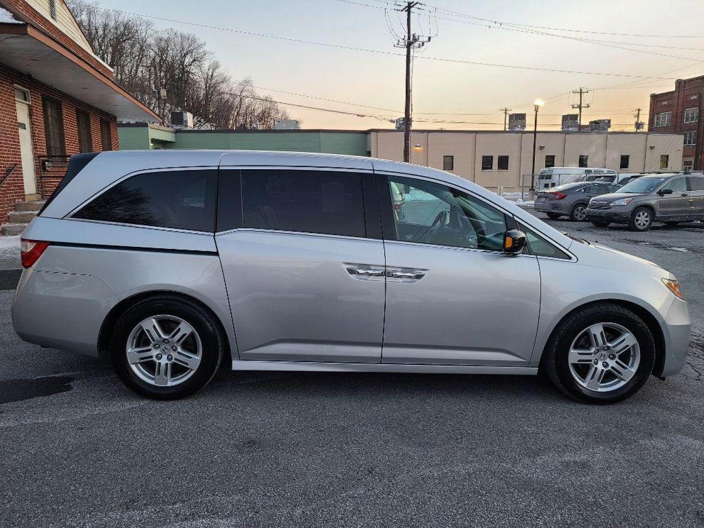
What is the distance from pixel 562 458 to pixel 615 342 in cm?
110

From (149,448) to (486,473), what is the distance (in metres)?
1.93

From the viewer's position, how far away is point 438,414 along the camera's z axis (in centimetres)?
350

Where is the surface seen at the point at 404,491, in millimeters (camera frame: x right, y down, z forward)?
(268, 1161, 2619)

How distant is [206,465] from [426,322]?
1.64 metres

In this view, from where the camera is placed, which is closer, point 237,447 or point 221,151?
point 237,447

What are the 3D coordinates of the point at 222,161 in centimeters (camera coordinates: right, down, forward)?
(-93, -74, 369)

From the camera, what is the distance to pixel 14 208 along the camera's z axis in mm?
12336

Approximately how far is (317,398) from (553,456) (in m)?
1.62

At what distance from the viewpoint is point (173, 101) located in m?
71.1

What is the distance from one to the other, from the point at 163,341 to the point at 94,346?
1.62ft

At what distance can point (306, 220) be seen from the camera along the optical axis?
3.60 m

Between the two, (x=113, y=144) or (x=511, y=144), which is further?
(x=511, y=144)

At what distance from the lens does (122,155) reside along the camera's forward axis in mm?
3717

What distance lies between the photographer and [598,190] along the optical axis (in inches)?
749

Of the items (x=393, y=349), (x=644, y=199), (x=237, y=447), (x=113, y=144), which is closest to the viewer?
(x=237, y=447)

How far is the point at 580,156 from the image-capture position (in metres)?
51.1

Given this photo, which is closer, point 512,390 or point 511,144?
point 512,390

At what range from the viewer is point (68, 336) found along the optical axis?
360 centimetres

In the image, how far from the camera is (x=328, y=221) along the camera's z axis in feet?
11.8

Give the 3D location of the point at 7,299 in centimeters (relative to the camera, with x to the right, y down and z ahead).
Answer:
(-438, 46, 653)

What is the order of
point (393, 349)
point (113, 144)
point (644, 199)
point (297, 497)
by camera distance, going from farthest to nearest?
point (113, 144) → point (644, 199) → point (393, 349) → point (297, 497)

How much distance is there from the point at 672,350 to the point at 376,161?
8.30 ft
